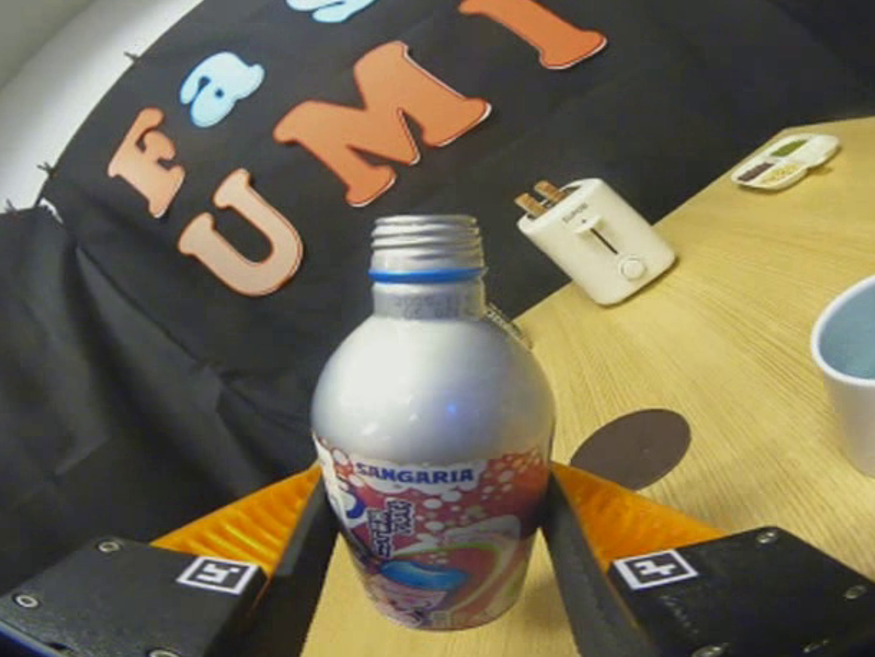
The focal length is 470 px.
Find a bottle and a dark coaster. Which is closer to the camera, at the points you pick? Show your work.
Bottle: at (432, 421), depth ≈ 9.5 cm
Dark coaster: at (649, 456), depth ≈ 22.4 cm
Depths: 9.5 < 22.4
Closer: bottle
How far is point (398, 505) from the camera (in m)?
0.099
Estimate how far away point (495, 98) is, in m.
0.620
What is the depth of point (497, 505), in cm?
10.1
